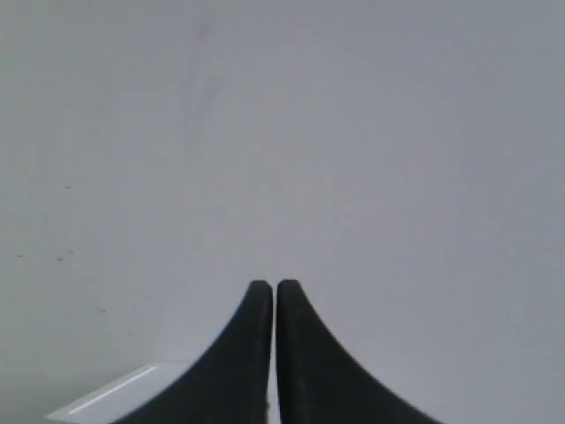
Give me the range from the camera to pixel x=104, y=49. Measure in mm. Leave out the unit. 666
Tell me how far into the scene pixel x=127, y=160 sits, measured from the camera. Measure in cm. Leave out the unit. 67.6
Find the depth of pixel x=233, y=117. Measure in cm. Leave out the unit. 63.2
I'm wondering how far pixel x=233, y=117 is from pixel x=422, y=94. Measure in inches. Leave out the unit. 10.3
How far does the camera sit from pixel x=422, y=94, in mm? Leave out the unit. 568
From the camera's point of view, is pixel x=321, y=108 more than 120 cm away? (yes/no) no
